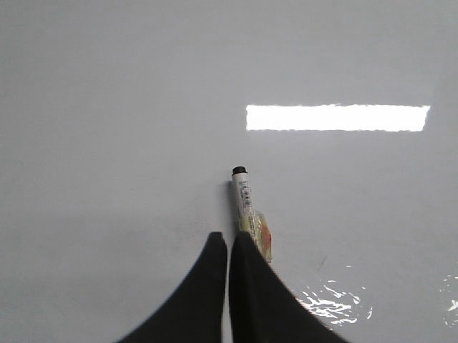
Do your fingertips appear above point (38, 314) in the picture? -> Yes.
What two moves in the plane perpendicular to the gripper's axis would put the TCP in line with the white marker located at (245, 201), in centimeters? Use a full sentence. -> In the gripper's own frame, pointing the fingers straight at the white marker located at (245, 201) calls for a shift of 1.8 centimeters to the right and 8.3 centimeters down.
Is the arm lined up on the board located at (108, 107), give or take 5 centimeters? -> No.
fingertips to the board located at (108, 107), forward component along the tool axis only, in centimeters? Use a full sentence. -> The remaining forward travel before the fingers are even with the board located at (108, 107) is 28.3 centimeters.
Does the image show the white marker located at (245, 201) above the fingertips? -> Yes.
